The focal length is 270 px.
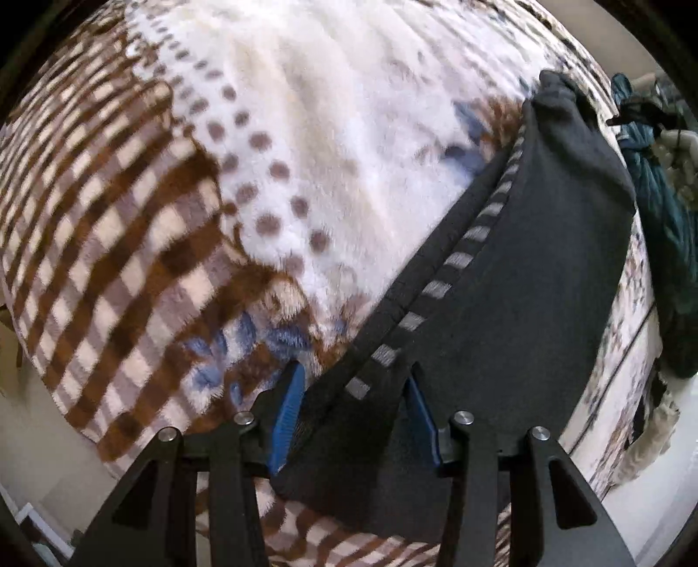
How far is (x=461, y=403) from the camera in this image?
0.415ft

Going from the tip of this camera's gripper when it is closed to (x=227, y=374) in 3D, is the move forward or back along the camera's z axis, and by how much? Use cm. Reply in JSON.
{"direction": "back", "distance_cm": 3.2}

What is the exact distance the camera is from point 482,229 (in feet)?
0.419

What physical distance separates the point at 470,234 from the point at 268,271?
0.103 metres

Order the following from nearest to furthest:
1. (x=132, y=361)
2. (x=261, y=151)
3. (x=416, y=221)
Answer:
(x=132, y=361), (x=261, y=151), (x=416, y=221)

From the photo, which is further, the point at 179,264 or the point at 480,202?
the point at 480,202

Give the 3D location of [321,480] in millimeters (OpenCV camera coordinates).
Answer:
(-16, 92, 109)

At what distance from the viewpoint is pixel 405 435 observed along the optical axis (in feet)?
0.380

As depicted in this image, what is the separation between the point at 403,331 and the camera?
118 mm

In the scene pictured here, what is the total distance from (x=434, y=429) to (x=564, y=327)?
0.492 feet

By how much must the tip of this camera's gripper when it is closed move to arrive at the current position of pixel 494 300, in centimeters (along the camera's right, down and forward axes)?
(7.9, -3.2, 0.3)

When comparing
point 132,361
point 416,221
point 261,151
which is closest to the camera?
point 132,361

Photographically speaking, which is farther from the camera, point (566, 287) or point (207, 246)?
point (566, 287)

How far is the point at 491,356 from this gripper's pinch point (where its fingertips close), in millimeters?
78

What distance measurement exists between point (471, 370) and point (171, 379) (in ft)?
0.480

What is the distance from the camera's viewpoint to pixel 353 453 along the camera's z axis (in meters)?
0.111

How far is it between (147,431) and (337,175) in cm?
15.8

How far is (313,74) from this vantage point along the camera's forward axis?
0.118 metres

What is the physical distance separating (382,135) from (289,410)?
143 millimetres

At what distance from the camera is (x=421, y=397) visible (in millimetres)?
89

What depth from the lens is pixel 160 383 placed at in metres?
0.089

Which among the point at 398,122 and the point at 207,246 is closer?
the point at 207,246

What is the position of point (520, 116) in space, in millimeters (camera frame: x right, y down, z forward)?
(161, -172, 173)

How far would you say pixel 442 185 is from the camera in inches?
5.53

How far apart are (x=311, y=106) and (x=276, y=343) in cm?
12.4

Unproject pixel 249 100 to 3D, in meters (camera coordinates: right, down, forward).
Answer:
(-0.056, -0.106, 0.107)

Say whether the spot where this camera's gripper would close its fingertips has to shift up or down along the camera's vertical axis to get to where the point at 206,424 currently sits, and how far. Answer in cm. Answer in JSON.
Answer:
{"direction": "down", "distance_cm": 2.1}
